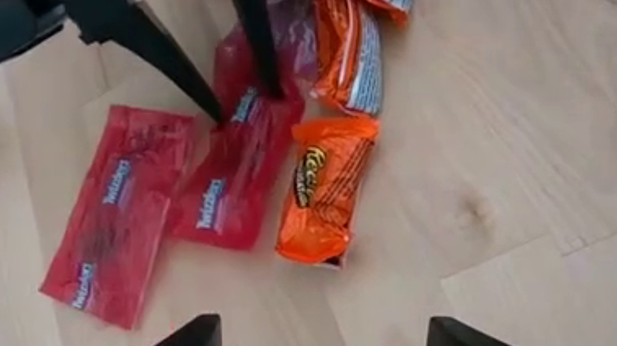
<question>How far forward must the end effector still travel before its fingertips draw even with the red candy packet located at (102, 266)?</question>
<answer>about 15.8cm</answer>
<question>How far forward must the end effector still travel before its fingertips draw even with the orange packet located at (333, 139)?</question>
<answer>about 14.0cm</answer>
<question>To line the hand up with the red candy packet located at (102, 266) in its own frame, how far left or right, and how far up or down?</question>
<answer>left by 10.2cm / down by 5.4cm</answer>
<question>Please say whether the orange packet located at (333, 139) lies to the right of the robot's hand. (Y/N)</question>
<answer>Y</answer>
